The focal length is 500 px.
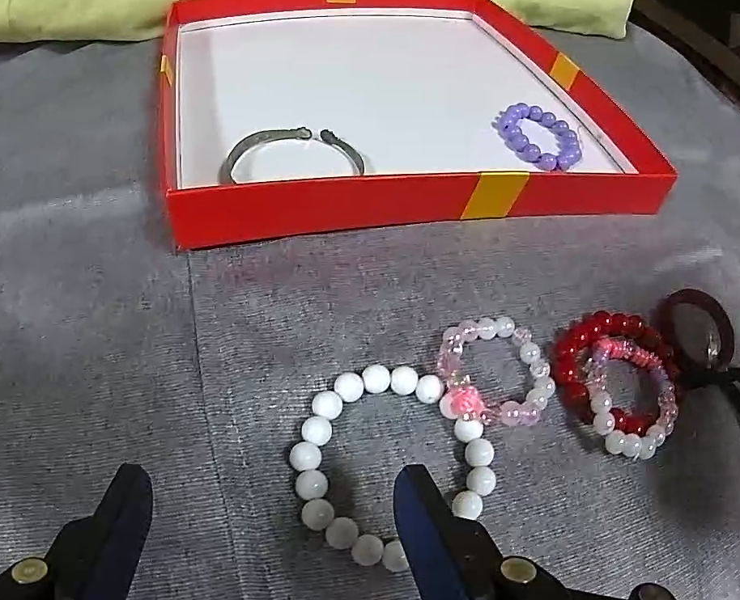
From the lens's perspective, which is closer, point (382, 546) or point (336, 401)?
point (382, 546)

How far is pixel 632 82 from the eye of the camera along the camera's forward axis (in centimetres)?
40.8

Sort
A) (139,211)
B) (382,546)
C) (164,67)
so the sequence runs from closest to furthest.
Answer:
(382,546) < (139,211) < (164,67)

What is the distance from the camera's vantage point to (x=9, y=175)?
0.714ft

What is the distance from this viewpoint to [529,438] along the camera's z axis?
16.2cm

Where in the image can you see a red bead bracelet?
(571, 348)

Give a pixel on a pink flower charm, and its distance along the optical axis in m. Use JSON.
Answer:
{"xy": [467, 403], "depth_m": 0.158}

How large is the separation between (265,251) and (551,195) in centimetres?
13.5

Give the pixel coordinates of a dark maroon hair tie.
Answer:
[699, 323]

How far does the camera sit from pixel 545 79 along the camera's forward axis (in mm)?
331

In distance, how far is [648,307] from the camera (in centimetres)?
20.9

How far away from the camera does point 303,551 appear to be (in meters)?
0.132

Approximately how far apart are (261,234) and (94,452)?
0.107m

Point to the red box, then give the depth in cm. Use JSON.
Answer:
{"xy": [398, 204], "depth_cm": 20.2}

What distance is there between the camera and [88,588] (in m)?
0.065

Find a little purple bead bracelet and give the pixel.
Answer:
(538, 137)

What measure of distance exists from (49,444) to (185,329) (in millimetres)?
64

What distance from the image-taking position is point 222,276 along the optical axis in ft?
0.616

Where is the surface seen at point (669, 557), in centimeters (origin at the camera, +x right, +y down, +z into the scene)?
(11.7, 8.8, 14.1)

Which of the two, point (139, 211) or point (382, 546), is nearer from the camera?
point (382, 546)

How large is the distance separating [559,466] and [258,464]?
0.102 m

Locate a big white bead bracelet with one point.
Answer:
(350, 439)

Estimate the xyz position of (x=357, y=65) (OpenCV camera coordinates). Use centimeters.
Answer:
(-0.2, -15.5, 30.4)
